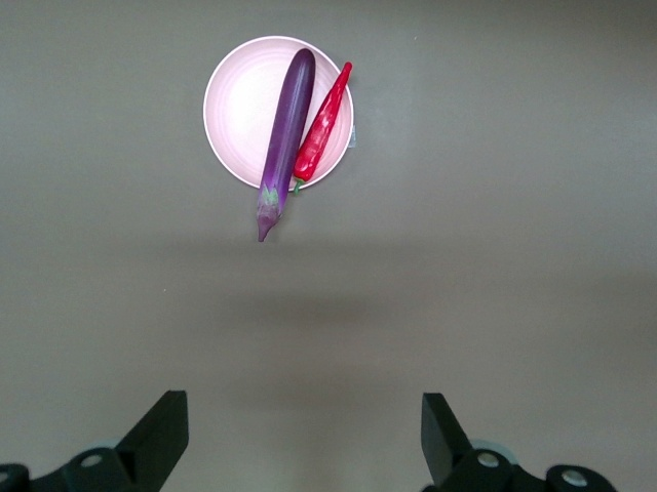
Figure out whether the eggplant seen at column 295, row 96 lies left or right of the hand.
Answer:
To bring the tool in line with the eggplant seen at column 295, row 96, nudge it left.
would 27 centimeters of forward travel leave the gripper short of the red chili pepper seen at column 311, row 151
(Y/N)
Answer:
Y.
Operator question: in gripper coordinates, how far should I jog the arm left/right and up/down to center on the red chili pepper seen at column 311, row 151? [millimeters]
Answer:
The sideways and vertical offset from the gripper's axis to the red chili pepper seen at column 311, row 151 is 17 millimeters left and 162 millimeters up.
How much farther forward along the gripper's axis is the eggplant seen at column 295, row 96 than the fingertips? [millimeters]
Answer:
The gripper's remaining advance to be level with the eggplant seen at column 295, row 96 is 355 millimeters.
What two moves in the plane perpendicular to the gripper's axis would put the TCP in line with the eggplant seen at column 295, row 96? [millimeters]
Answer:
Aligning the claw with the eggplant seen at column 295, row 96 in the gripper's frame takes 36 millimeters left and 225 millimeters up.
